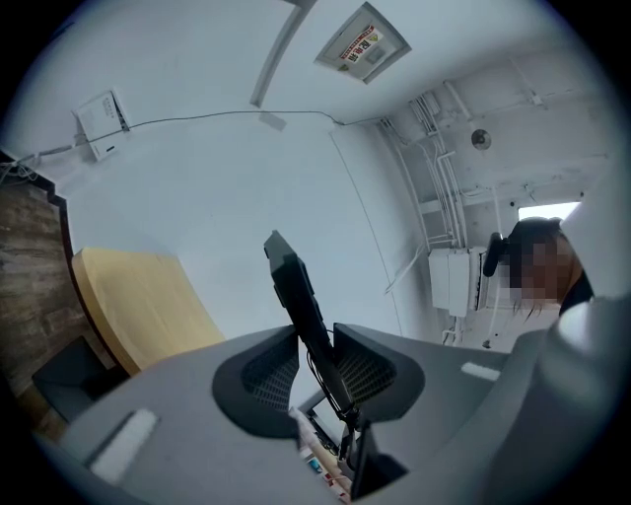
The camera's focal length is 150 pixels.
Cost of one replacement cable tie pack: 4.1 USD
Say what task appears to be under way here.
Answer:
Someone seems to be near or handling a gripper device, but no specific task is clear.
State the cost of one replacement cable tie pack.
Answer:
4.1 USD
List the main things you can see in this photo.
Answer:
A wooden table, a dark chair, white walls, pipes, wall-mounted boxes, a black and grey gripper, and a person with a blurred face.
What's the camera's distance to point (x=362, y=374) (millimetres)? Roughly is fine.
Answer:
Around 71 millimetres.
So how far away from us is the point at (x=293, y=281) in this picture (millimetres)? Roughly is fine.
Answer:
Around 81 millimetres.
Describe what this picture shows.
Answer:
A tilted fisheye view of a white-walled room with a light wooden table, exposed pipes and a person at the right, seen past a grey device with black gripper parts.
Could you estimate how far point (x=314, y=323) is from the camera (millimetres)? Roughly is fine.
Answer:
Around 89 millimetres.
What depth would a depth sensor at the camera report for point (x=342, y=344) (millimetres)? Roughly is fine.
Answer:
Around 89 millimetres.
